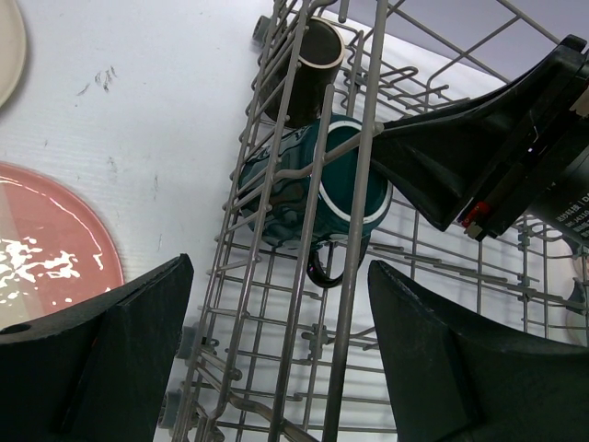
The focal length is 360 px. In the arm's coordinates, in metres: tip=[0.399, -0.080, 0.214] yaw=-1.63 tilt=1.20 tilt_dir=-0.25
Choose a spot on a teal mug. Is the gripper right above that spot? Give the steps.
Teal mug: at (282, 226)
Spot straight below the gripper: (188, 296)
Offset right in the image ≈ 0.048 m
Offset up in the image ≈ 0.048 m
Image right, in the arm's axes = (cos(yaw), sin(yaw)) = (cos(-1.63), sin(-1.63)) = (-0.059, -0.998)
Image up, in the arm's axes = (-sin(yaw), cos(yaw)) = (0.998, -0.059)
Move = offset right × image right + offset up × image up = 0.048 × (-0.059, -0.998) + 0.048 × (0.998, -0.059) = (0.045, -0.051) m
Goal = tip + move = (0.399, -0.080) + (0.045, -0.051) = (0.444, -0.131) m
Length of the move = √(0.045² + (-0.051)²) = 0.068 m
Lined up (within 0.02 m)? 0.068 ≥ 0.02, so no
